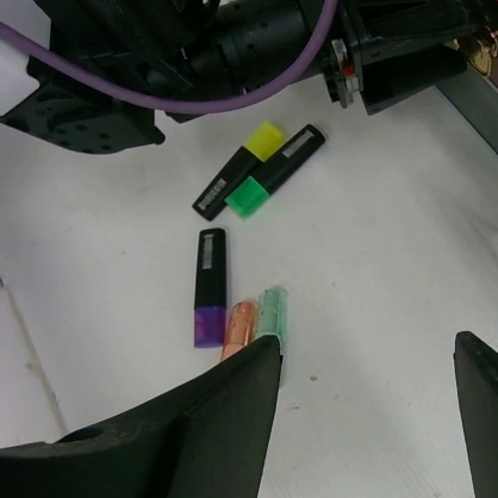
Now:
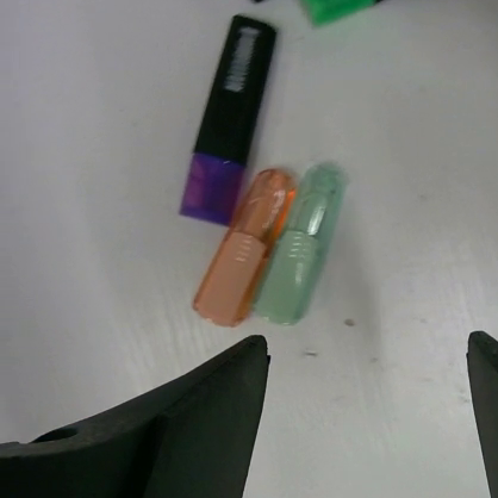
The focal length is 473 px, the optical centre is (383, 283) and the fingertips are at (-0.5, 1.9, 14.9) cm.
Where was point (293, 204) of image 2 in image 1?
[256, 317]
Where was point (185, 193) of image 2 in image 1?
[194, 334]
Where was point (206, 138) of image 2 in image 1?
[200, 298]
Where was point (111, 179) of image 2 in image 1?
[155, 342]
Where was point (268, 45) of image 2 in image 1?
[222, 239]
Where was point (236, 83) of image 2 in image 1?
[208, 264]
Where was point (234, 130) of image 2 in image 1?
[214, 289]
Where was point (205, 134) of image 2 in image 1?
[198, 296]
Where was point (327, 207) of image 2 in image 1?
[277, 312]
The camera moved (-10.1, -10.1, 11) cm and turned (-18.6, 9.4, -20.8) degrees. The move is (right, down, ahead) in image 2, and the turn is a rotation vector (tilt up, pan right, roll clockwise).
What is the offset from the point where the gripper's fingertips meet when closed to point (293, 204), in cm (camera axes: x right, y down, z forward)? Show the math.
Same point in image 1: (256, 317)
Lens distortion: small
Corrected for the turn = (256, 317) rotated by (18.6, -9.4, 20.8) degrees = (186, 92)
Parallax in y = 92 - 204 = -112 px
Pixels from centre = 92 - 283 = -191 px
Depth = (focal length * move down - pixels from centre * move ahead) / parallax = (473 * (-10.1) - (-191) * 11) / (-112) = (-4777.3 - (-2101)) / (-112) = -2676.3 / (-112) = 23.9 cm
Right of the camera = (x - centre x) * depth / focal length = (293 - 383) * 23.9 / 473 = -4.5 cm
Down from the camera = (y - centre y) * depth / focal length = (204 - 283) * 23.9 / 473 = -4.0 cm
Offset = (right, down, depth) - fingertips = (-4.5, -4.0, 23.9) - (-0.5, 1.9, 14.9) = (-4.0, -5.9, 9.0) cm
Between the fingers? no
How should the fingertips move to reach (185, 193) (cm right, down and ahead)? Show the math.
Same point in image 1: (194, 334)
Lens distortion: small
Corrected for the turn = (194, 334) rotated by (18.6, -9.4, 20.8) degrees = (110, 83)
Parallax in y = 83 - 193 = -110 px
Pixels from centre = 83 - 283 = -200 px
Depth = (focal length * move down - pixels from centre * move ahead) / parallax = (473 * (-10.1) - (-200) * 11) / (-110) = (-4777.3 - (-2200)) / (-110) = -2577.3 / (-110) = 23.4 cm
Right of the camera = (x - centre x) * depth / focal length = (185 - 383) * 23.4 / 473 = -9.8 cm
Down from the camera = (y - centre y) * depth / focal length = (193 - 283) * 23.4 / 473 = -4.5 cm
Offset = (right, down, depth) - fingertips = (-9.8, -4.5, 23.4) - (-0.5, 1.9, 14.9) = (-9.3, -6.4, 8.5) cm
Between the fingers? no
